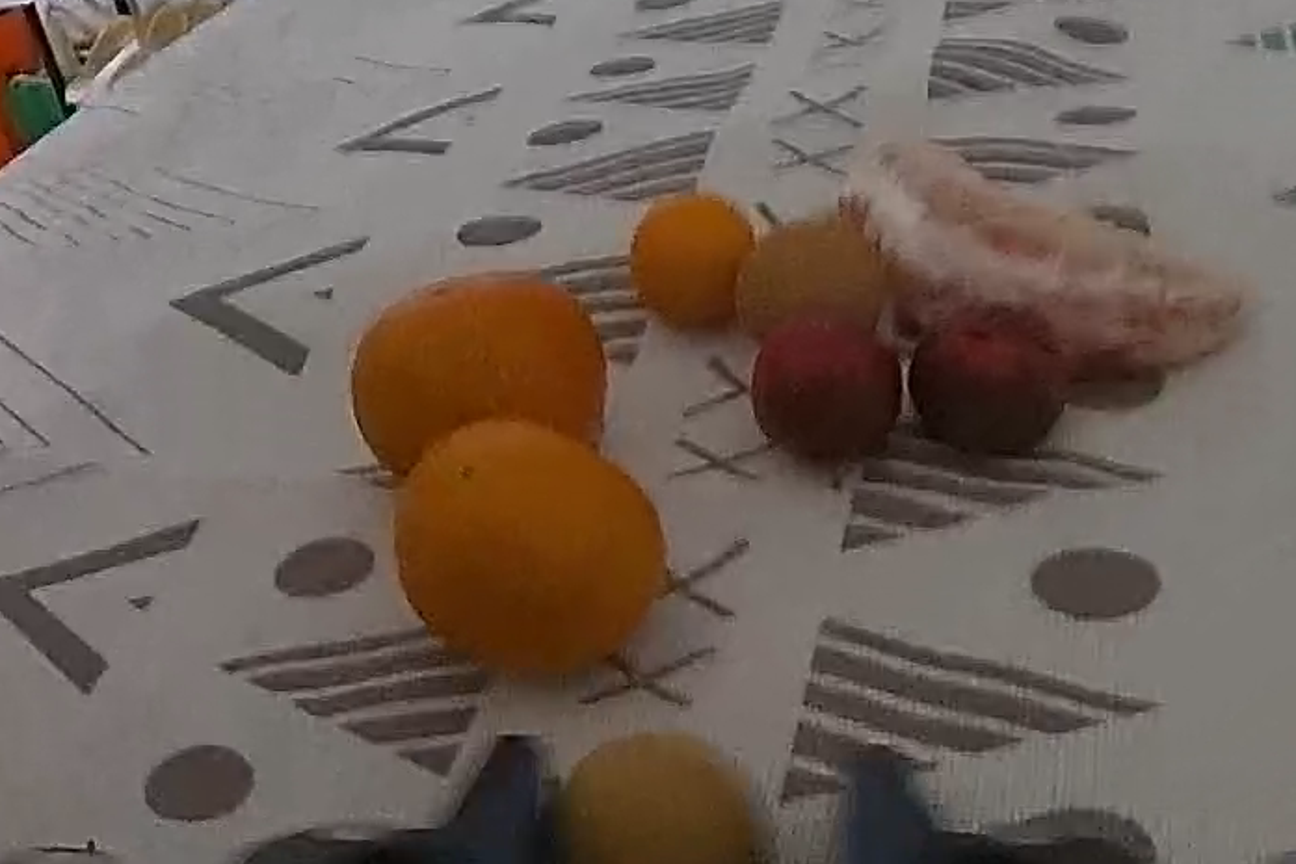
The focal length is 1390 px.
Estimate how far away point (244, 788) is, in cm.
19.2
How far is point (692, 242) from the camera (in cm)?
25.2
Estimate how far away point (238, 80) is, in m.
0.432
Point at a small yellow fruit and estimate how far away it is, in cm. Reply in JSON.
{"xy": [662, 842], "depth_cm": 12.5}
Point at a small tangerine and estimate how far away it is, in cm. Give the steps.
Position in the image: (690, 261)
Edge pixels: (671, 325), (707, 194)
Size in pixels = √((707 − 671)² + (325 − 194)²) = 136 px
True size ≈ 2.5 cm
Distance from the camera = focal length × true size ÷ size in pixels = 1390 × 2.5 ÷ 136 = 25.6 cm
